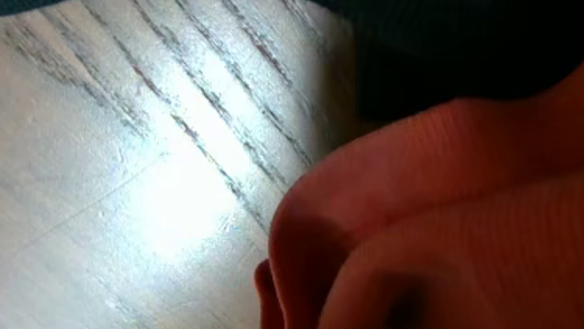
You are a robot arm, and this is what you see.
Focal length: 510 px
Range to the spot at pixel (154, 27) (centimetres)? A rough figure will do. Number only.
9
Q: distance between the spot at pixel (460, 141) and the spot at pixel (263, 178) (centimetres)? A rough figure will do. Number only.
4
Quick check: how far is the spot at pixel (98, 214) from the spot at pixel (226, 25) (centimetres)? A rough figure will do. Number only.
5
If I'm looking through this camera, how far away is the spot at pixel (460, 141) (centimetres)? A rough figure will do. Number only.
7
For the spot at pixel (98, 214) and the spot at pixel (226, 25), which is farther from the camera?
spot at pixel (98, 214)
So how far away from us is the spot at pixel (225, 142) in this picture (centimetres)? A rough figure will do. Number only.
9
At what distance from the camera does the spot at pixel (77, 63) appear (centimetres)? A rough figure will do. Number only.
9
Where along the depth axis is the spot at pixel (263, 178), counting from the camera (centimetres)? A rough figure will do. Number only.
10
